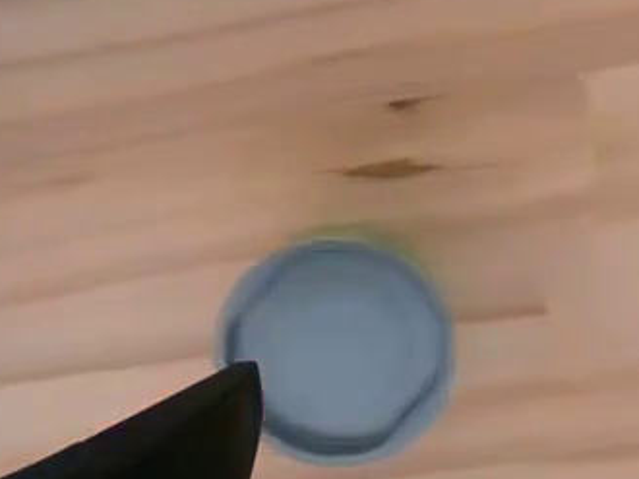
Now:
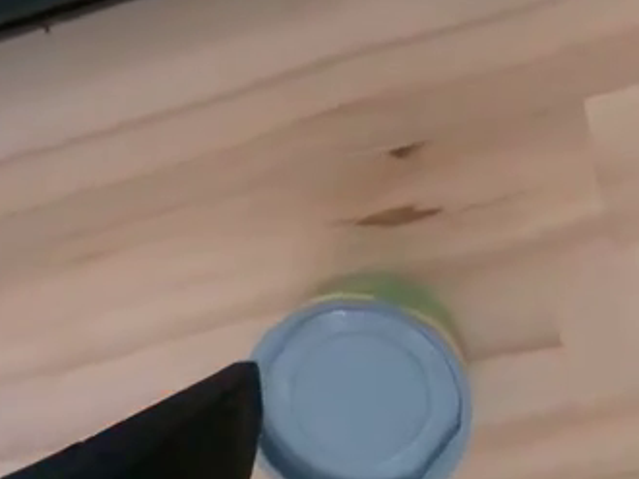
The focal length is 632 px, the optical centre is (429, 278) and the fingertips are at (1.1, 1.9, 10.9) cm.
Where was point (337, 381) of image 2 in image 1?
[320, 328]
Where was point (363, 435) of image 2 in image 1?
[340, 386]
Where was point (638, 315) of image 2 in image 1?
[620, 291]
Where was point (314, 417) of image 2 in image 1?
[292, 365]
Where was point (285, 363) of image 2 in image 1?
[268, 305]
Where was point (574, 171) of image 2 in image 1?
[570, 143]
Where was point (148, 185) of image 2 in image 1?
[134, 111]
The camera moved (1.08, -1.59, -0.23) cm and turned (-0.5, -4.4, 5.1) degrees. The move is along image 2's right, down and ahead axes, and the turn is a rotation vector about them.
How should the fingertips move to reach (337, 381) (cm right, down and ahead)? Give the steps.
Same point in image 1: (320, 328)
Lens distortion: small
With the camera's turn undone = (320, 328) rotated by (0.5, 4.4, -5.1) degrees = (374, 329)
Parallax in y = 329 - 381 = -52 px
Pixels from centre = 329 - 278 = 51 px
Depth = (focal length × move down - pixels from centre × move ahead) / parallax = (632 × (-1.59) - 51 × (-0.23)) / (-52) = (-1004.88 - (-11.73)) / (-52) = -993.15 / (-52) = 19.1 cm
Right of the camera = (x - centre x) × depth / focal length = (337 - 429) × 19.1 / 632 = -2.8 cm
Down from the camera = (y - centre y) × depth / focal length = (381 - 278) × 19.1 / 632 = 3.1 cm
From the fingertips = (right, down, depth) - fingertips = (-2.8, 3.1, 19.1) - (1.1, 1.9, 10.9) = (-3.9, 1.2, 8.2) cm
Between the fingers? no
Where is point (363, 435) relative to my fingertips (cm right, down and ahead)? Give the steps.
Same point in image 1: (340, 386)
Lens distortion: small
With the camera's turn undone = (340, 386) rotated by (0.5, 4.4, -5.1) degrees = (399, 385)
Parallax in y = 385 - 435 = -50 px
Pixels from centre = 385 - 278 = 107 px
Depth = (focal length × move down - pixels from centre × move ahead) / parallax = (632 × (-1.59) - 107 × (-0.23)) / (-50) = (-1004.88 - (-24.61)) / (-50) = -980.27 / (-50) = 19.6 cm
Right of the camera = (x - centre x) × depth / focal length = (363 - 429) × 19.6 / 632 = -2.0 cm
Down from the camera = (y - centre y) × depth / focal length = (435 - 278) × 19.6 / 632 = 4.9 cm
From the fingertips = (right, down, depth) - fingertips = (-2.0, 4.9, 19.6) - (1.1, 1.9, 10.9) = (-3.1, 3.0, 8.7) cm
Between the fingers? no
